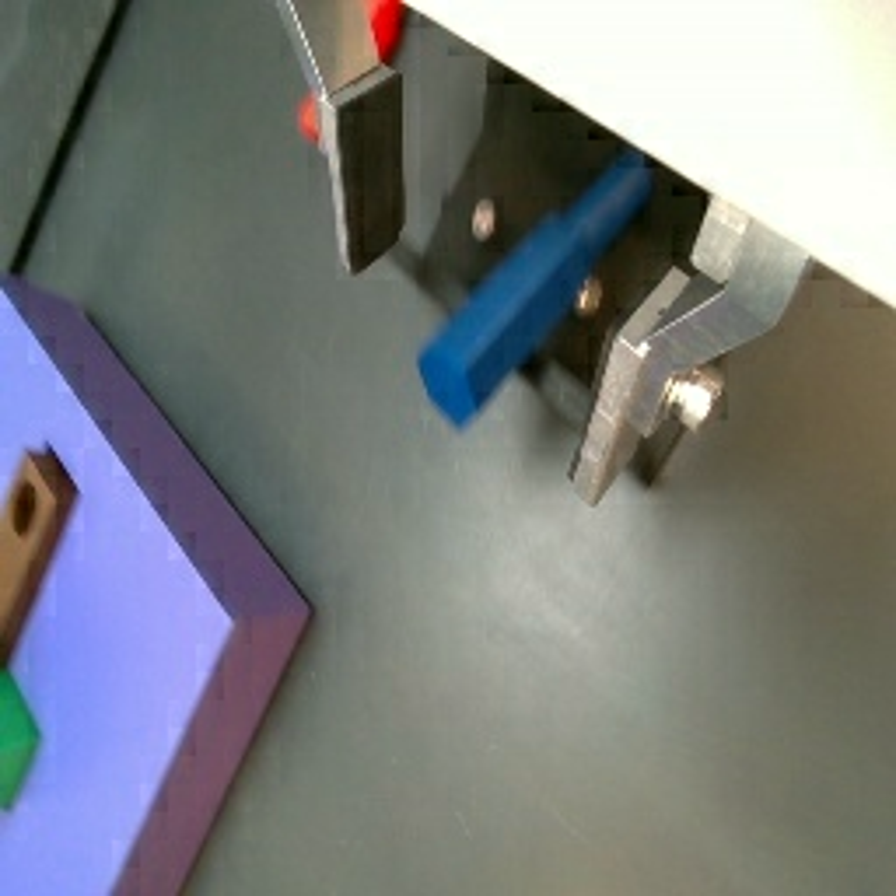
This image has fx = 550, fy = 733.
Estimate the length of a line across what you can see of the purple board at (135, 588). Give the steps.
Physical size ≈ 11.6 cm
Opposite edges: (43, 588), (292, 588)
Size in the image = 292 - 43 = 249 px
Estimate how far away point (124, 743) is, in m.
0.223
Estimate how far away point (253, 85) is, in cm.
30.3
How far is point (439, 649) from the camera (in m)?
0.230
